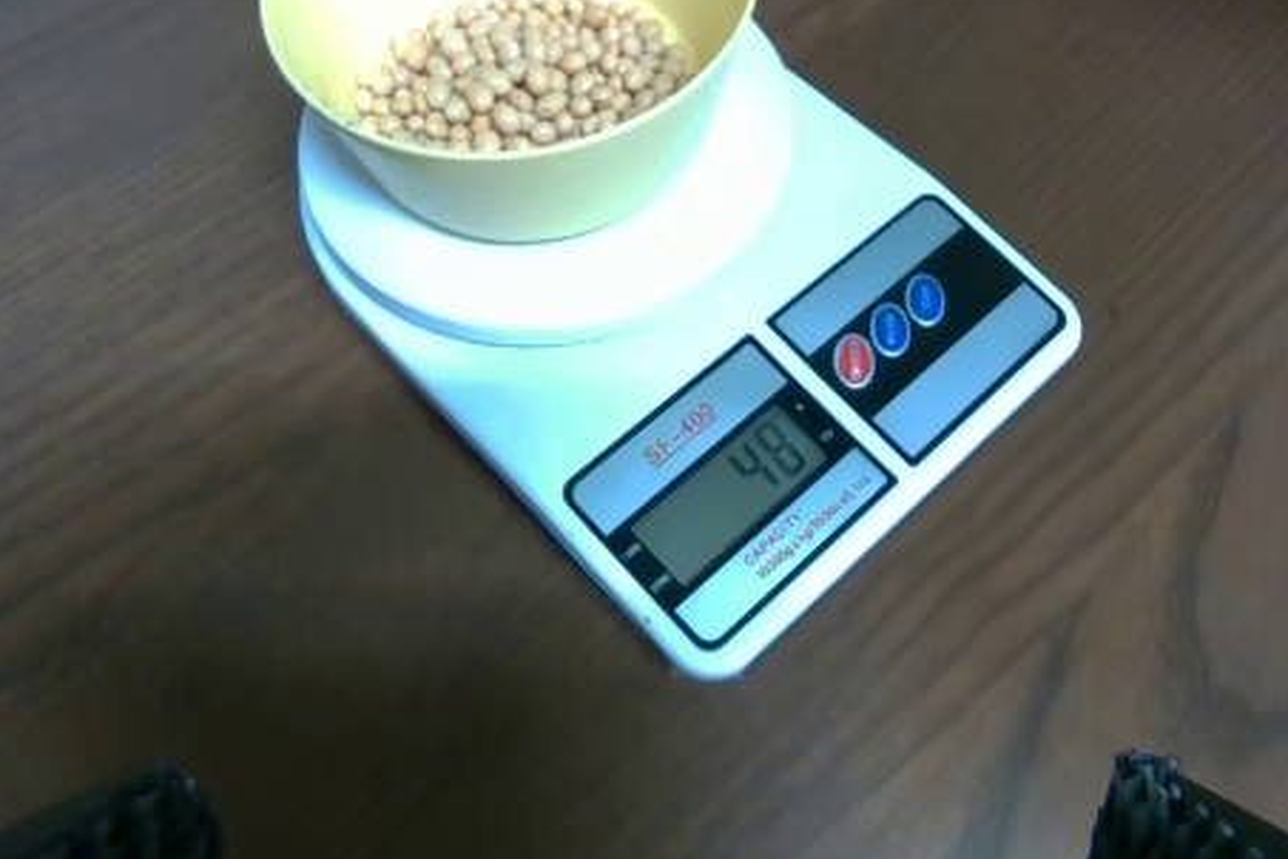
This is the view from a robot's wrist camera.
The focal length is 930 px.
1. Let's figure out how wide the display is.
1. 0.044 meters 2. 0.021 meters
2
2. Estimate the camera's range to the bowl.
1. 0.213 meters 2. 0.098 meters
1
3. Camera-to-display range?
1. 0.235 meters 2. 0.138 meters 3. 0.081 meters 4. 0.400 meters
1
